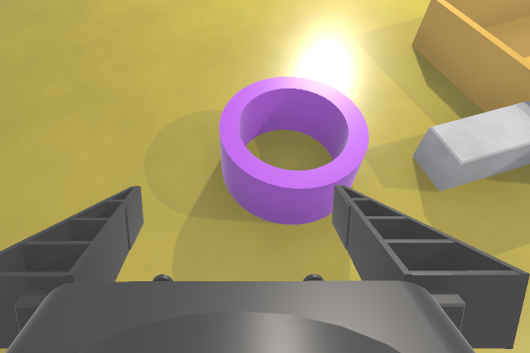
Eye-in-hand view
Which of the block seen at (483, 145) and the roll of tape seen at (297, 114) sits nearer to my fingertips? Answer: roll of tape
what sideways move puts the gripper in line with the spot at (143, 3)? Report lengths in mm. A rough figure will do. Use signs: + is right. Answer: -113
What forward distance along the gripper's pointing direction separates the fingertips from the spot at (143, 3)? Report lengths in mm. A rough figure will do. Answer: 339
